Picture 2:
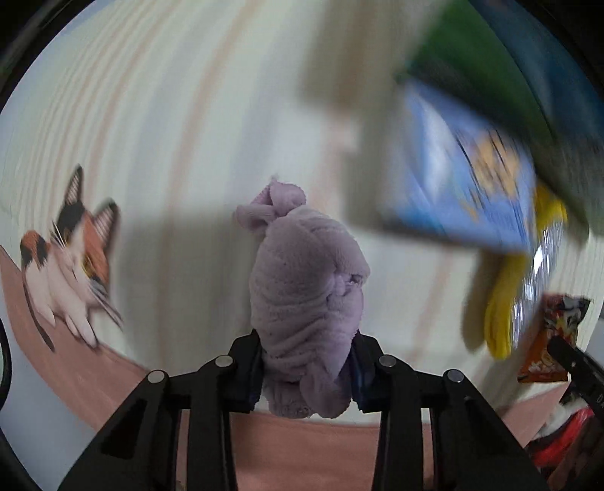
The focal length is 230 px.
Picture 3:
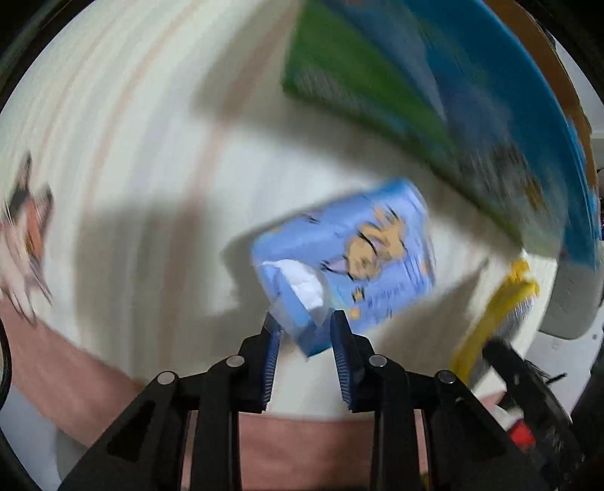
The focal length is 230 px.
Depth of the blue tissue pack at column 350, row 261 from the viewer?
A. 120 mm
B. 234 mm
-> A. 120 mm
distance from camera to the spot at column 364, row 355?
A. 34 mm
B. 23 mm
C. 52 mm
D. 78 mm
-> D. 78 mm
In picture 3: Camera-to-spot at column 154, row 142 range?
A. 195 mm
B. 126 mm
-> B. 126 mm
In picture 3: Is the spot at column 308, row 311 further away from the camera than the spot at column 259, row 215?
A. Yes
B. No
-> B. No
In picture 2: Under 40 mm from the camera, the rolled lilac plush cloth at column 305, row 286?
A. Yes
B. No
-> B. No
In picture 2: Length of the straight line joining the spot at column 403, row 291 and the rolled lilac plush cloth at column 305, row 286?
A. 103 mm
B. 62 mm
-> A. 103 mm
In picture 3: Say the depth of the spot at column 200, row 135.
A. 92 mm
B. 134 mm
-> B. 134 mm
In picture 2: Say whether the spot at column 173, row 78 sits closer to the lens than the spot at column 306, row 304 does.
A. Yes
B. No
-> B. No
